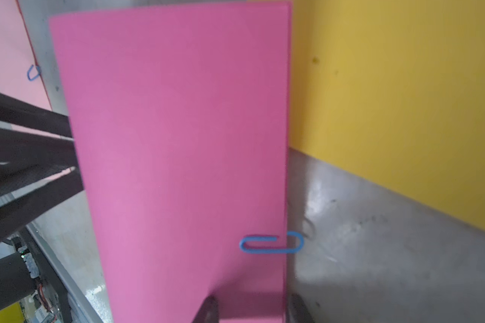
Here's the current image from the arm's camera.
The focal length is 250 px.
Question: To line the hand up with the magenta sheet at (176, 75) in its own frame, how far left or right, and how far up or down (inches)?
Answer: Go 0.9 inches to the left and 3.0 inches up.

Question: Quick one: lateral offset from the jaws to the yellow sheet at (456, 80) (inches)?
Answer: Approximately 1.6 inches to the right.

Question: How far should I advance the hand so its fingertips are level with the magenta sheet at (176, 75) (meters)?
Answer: Approximately 0.008 meters.

